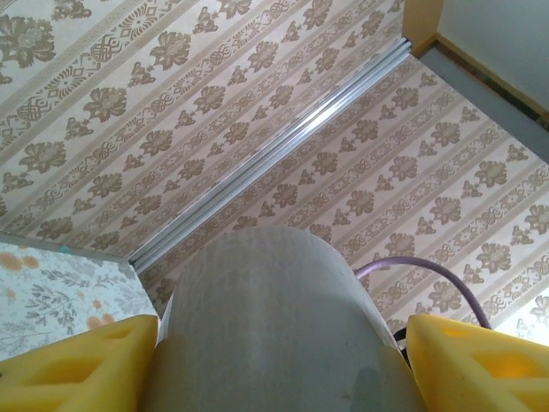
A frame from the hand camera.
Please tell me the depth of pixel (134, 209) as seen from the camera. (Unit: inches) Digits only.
31.6
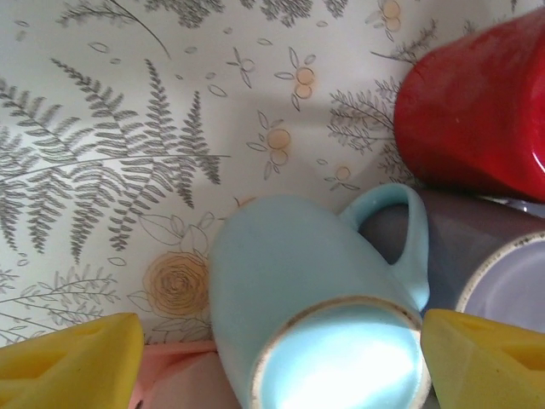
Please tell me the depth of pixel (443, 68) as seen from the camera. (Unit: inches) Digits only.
6.4
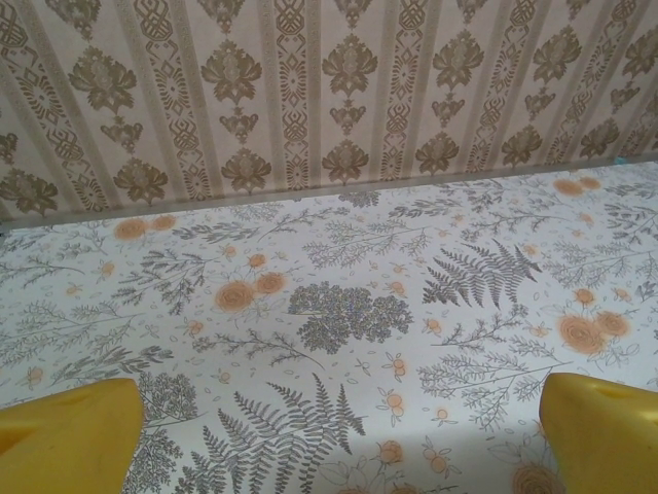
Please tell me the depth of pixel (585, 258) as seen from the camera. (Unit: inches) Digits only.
19.2
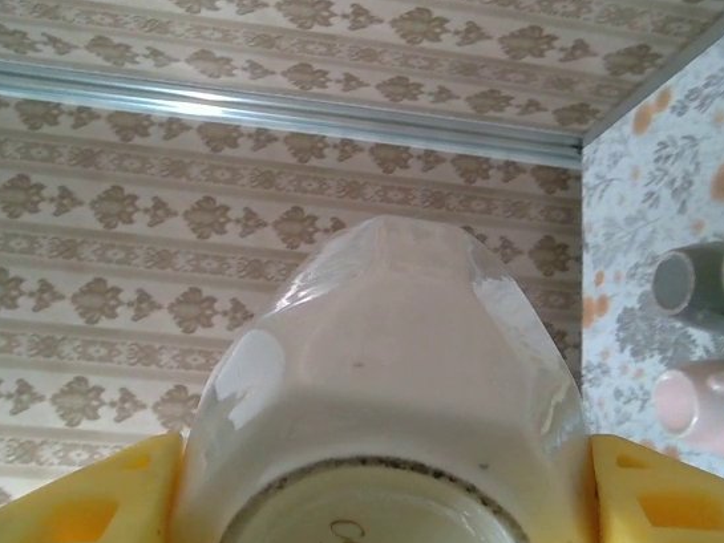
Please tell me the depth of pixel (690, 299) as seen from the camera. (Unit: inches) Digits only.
15.1
